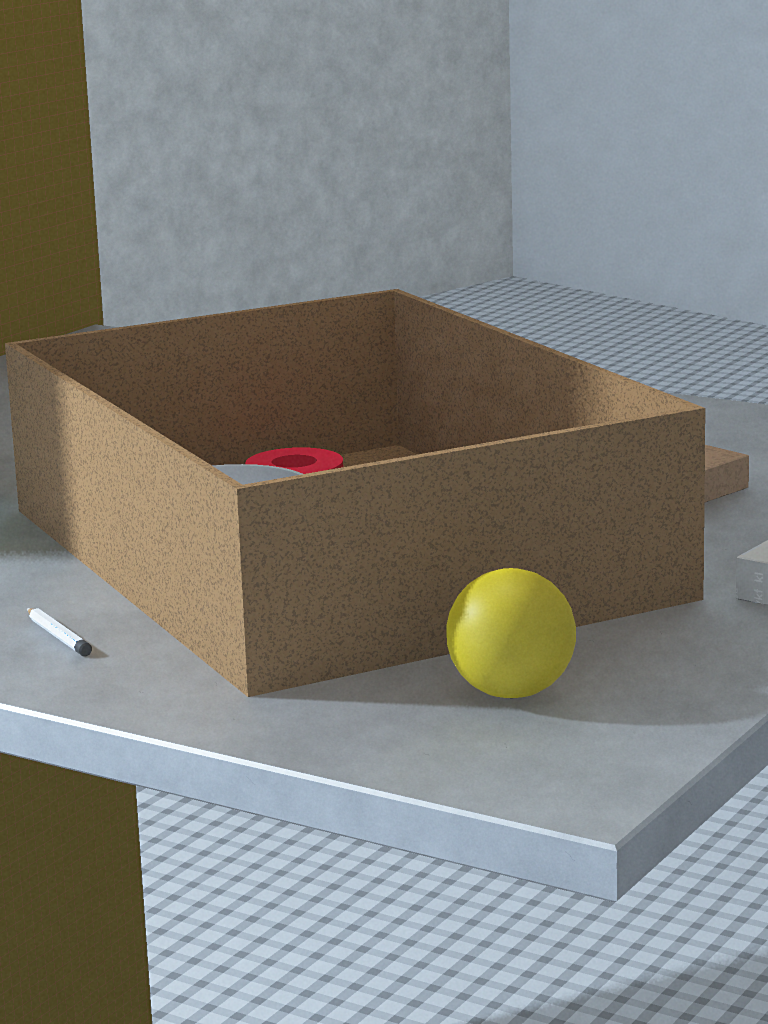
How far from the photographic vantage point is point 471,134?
6129 mm

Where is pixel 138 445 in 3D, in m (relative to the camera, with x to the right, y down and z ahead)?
(-0.145, -0.039, 1.391)

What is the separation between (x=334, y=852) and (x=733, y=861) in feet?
1.657

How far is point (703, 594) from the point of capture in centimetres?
142.1

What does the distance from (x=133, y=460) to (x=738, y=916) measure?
1.603 meters

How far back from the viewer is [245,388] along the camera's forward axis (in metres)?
1.687

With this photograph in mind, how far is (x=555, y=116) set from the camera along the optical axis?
6.083m

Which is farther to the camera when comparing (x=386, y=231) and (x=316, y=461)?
(x=386, y=231)

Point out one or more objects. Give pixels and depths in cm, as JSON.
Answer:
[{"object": "ball", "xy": [511, 633], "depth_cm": 124.3}]

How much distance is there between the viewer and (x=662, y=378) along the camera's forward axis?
206.54 inches

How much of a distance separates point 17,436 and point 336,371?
9.67 inches

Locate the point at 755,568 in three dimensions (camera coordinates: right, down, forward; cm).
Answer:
(22.2, 3.4, 140.7)

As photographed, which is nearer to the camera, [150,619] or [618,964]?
[150,619]

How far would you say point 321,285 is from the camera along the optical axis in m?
5.901

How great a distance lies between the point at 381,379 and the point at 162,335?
0.179 metres

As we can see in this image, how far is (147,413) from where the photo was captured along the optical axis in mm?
1658

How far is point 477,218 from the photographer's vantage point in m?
6.206

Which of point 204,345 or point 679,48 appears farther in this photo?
point 679,48
